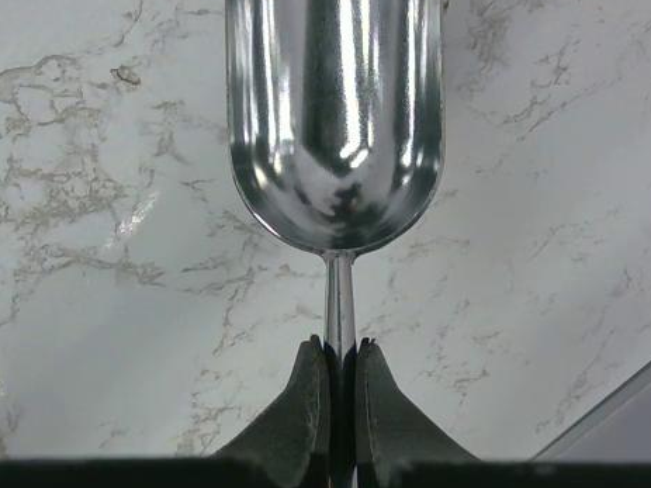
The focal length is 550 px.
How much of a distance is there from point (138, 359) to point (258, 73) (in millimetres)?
223

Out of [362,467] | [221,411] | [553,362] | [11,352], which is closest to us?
[362,467]

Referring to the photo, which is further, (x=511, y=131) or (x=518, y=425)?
(x=518, y=425)

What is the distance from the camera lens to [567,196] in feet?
1.04

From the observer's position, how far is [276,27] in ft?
0.43

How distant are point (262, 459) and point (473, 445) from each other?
334 mm

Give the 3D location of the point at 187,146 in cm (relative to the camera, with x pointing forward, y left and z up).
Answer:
(27.5, 6.7, 4.7)

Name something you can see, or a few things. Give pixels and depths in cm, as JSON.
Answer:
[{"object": "silver scoop", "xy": [333, 97], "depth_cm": 13.1}]

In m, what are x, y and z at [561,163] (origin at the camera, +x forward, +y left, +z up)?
(0.308, -0.134, 0.046)

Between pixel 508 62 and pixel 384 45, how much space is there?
0.18 metres

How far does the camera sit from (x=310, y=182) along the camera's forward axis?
134mm

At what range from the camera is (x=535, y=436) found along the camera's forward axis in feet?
1.23

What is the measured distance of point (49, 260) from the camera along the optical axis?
28.4 cm

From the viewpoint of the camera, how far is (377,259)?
0.31 meters

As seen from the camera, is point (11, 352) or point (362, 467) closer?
point (362, 467)

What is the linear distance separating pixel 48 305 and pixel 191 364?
0.265ft

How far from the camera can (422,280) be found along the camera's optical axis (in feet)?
1.05

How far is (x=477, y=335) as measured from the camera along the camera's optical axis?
33.9cm
